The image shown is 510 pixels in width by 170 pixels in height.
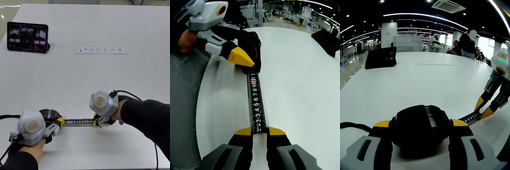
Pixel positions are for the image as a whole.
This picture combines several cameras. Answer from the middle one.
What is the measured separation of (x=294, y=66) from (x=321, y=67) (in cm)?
13.0

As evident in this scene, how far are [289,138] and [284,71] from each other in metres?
0.15

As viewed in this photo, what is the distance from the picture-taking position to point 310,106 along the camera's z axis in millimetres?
130

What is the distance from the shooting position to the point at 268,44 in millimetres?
244

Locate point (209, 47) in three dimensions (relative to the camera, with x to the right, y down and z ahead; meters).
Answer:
(-0.087, -0.072, 0.110)

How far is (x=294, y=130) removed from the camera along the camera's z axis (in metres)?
0.11

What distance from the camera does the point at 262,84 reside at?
16.4cm

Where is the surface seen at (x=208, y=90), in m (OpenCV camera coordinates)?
(-0.122, 0.013, 0.168)

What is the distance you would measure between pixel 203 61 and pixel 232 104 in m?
0.21

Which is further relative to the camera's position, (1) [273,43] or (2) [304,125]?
(1) [273,43]

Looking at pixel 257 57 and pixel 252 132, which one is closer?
pixel 252 132

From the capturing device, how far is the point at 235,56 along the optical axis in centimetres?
12.9

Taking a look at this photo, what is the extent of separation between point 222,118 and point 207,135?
5.9 centimetres

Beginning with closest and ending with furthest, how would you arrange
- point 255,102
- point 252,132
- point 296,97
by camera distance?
point 252,132
point 255,102
point 296,97

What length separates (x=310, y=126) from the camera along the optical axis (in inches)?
4.27

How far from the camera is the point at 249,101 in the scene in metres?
0.13

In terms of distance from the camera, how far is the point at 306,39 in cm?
29.6
